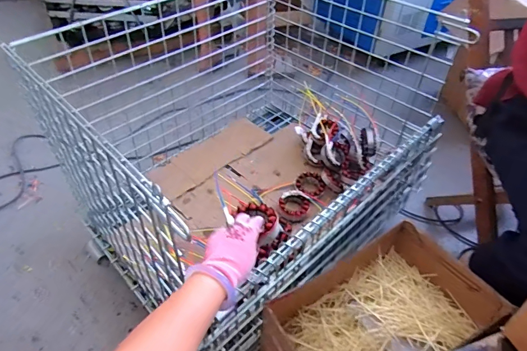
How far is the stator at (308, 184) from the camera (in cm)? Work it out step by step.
Edge pixels: (297, 176), (324, 190)
Actual span ≈ 8.8 cm
Apparent span = √((324 - 297)² + (190 - 176)²) = 30 px
Focal length ≈ 380 px
Depth = focal length · actual span / apparent span = 380 · 8.8 / 30 = 111.5 cm
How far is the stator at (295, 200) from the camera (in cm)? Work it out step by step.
Edge pixels: (279, 203), (311, 203)
Actual span ≈ 8.8 cm
Apparent span = 311 - 279 = 32 px
Depth = focal length · actual span / apparent span = 380 · 8.8 / 32 = 104.5 cm
